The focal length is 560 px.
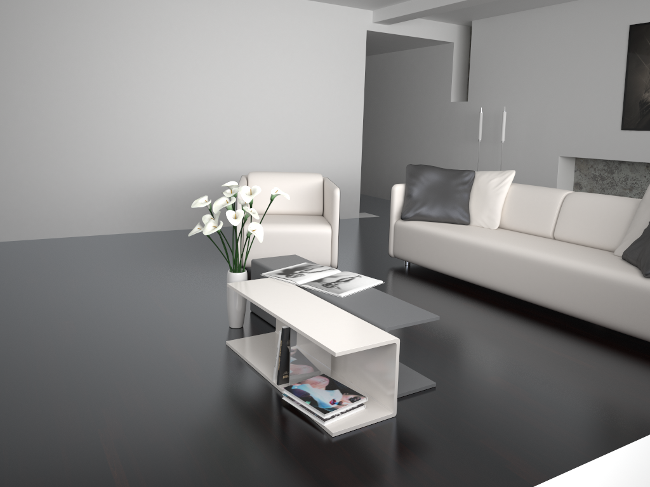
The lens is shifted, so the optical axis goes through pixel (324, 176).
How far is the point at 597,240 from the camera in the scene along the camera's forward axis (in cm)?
367

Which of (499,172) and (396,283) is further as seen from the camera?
(499,172)

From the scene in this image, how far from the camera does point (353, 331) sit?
218cm

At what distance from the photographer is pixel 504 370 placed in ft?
8.61

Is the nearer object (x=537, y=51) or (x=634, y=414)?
(x=634, y=414)

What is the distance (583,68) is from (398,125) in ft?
10.2

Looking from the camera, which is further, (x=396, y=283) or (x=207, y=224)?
(x=396, y=283)

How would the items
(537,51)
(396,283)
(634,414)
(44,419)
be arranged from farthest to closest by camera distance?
(537,51), (396,283), (634,414), (44,419)

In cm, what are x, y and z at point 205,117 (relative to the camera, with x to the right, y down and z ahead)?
(-123, -61, 575)

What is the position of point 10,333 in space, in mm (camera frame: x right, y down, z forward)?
(-1608, 806, 2858)

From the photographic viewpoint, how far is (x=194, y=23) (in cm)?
561

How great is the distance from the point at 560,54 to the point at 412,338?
4254mm

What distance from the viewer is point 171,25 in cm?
549

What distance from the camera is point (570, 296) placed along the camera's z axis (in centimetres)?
322

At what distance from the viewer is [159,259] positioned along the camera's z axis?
4.50 m

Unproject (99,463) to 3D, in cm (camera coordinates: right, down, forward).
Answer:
(-73, 93, 181)

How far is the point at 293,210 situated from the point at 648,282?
2.62m

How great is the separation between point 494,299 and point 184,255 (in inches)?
97.3

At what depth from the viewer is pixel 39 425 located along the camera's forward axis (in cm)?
202

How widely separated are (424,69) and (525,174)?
7.46 ft

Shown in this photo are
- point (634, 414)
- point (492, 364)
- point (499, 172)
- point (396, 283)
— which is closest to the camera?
point (634, 414)

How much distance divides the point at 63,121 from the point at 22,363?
3.07 meters

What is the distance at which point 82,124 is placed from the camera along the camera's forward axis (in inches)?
203
